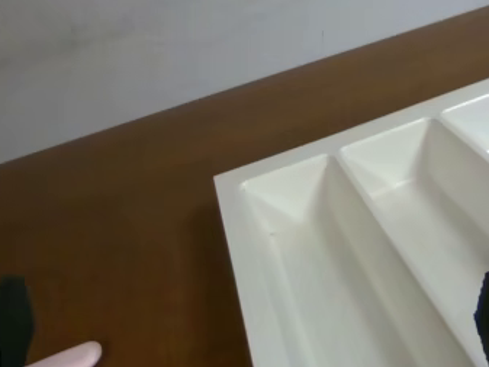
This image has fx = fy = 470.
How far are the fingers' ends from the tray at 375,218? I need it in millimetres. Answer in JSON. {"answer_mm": 219}
